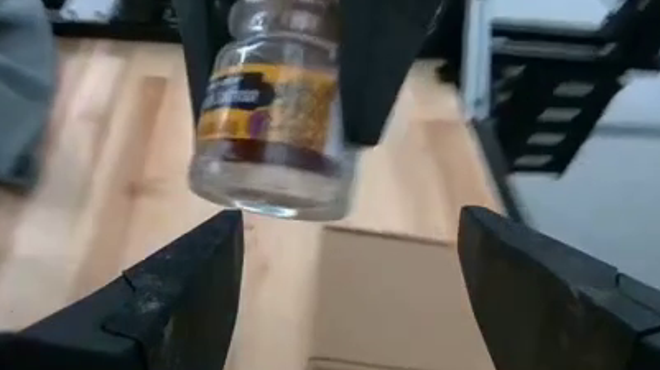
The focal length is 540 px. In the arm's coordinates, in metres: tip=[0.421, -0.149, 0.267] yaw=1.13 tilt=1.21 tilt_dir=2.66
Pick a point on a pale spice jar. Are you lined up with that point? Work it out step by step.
Pale spice jar: pixel (269, 109)
Going straight down, the gripper lands: below the picture
Error right in the picture ≈ -0.019 m
Error up in the picture ≈ 0.026 m
Picture right, in the arm's axes = (cos(yaw), sin(yaw)) = (cos(1.13), sin(1.13)) = (0.427, 0.904)
Picture up, in the arm's axes = (-sin(yaw), cos(yaw)) = (-0.904, 0.427)
Move = error right · picture right + error up · picture up = -0.019 · (0.427, 0.904) + 0.026 · (-0.904, 0.427) = (-0.032, -0.006) m
New position = tip + move = (0.421, -0.149) + (-0.032, -0.006) = (0.389, -0.155) m
Distance to move = √((-0.032)² + (-0.006)²) = 0.033 m
Lined up (within 0.02 m)? 0.033 ≥ 0.02, so no
